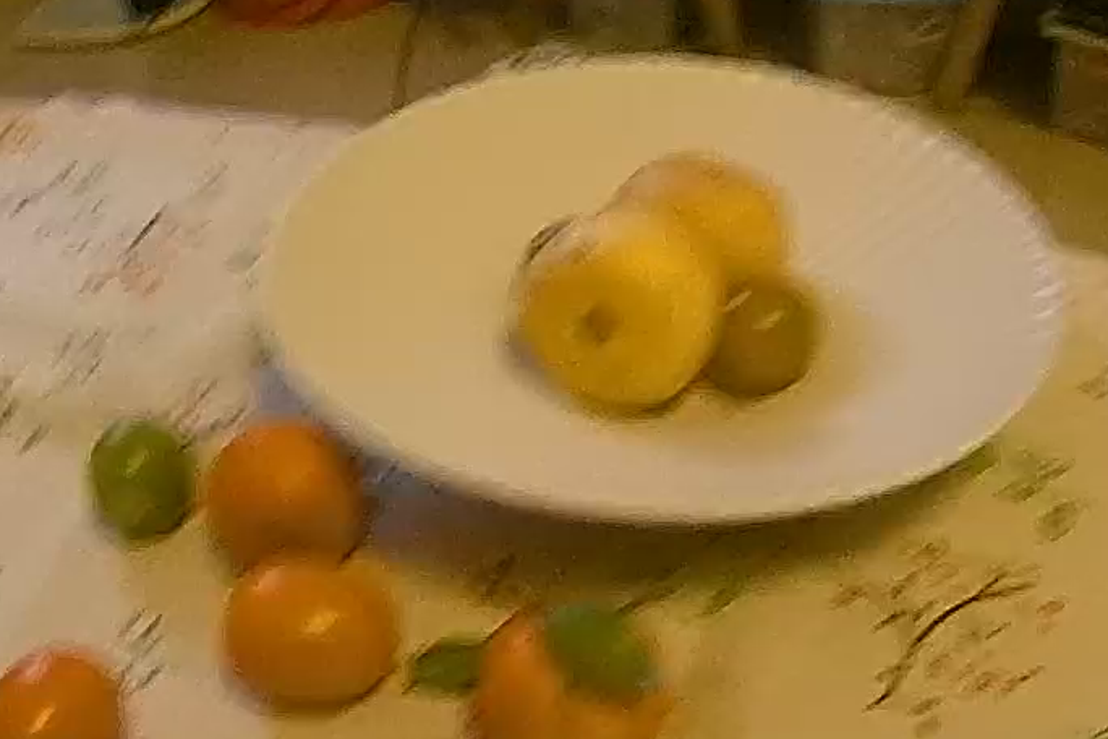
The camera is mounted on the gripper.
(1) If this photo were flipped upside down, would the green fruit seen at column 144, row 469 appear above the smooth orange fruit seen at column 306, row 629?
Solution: No
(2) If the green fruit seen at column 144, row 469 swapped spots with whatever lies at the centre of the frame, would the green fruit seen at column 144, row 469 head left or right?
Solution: Right
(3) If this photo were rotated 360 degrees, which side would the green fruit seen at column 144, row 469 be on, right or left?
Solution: Left
